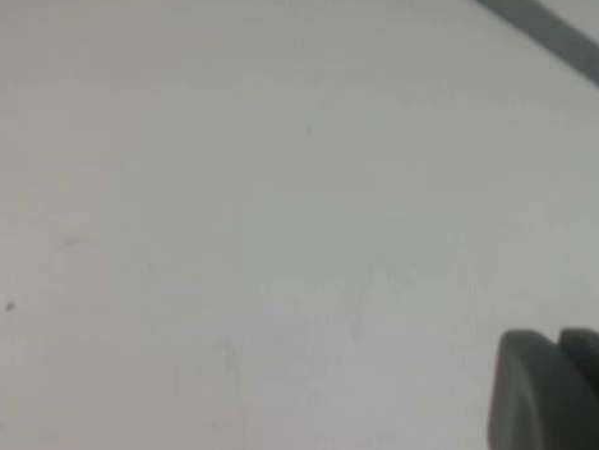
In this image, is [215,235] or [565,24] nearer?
[215,235]

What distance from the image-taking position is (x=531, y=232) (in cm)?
37.4

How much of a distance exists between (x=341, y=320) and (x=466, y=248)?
74mm

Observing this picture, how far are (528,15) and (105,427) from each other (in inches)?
16.24

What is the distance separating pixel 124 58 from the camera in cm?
56.9

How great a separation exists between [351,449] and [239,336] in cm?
7.6

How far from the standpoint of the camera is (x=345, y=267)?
36.6cm

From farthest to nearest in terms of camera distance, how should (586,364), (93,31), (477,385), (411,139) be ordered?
1. (93,31)
2. (411,139)
3. (477,385)
4. (586,364)

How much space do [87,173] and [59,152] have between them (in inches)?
1.34

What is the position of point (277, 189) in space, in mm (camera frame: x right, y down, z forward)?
(-12, -19, 422)

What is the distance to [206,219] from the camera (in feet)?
1.333

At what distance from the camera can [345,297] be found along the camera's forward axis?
0.350m

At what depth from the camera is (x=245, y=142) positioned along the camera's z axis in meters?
0.463

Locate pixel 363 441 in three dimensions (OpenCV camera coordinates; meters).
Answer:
(0.024, 0.081, 0.288)

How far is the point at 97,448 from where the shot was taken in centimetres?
29.5

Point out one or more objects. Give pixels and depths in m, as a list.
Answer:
- grey strip [568, 40]: 0.522 m

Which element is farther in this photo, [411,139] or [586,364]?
[411,139]

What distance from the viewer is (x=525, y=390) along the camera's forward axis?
104mm
